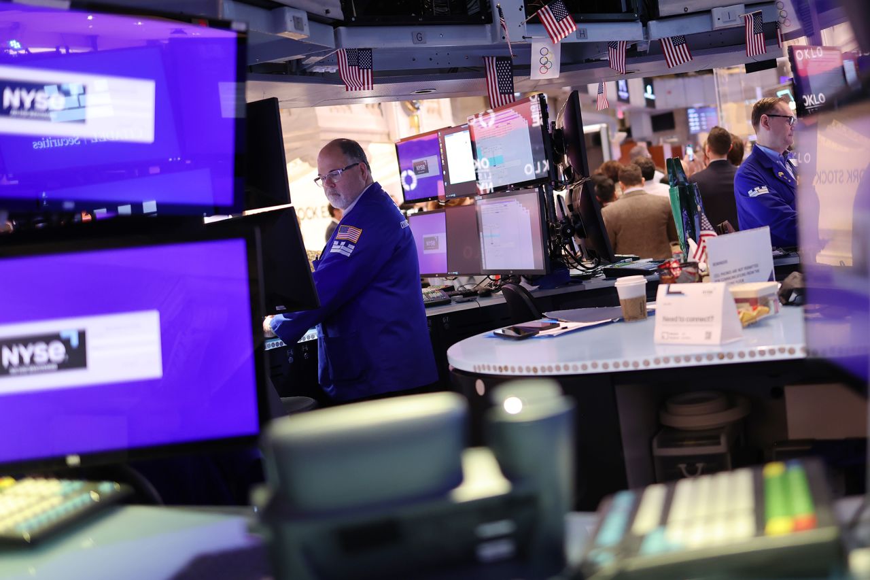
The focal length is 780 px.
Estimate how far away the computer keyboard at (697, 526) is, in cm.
78.6
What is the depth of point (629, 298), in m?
2.480
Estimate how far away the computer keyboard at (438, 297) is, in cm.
407.8
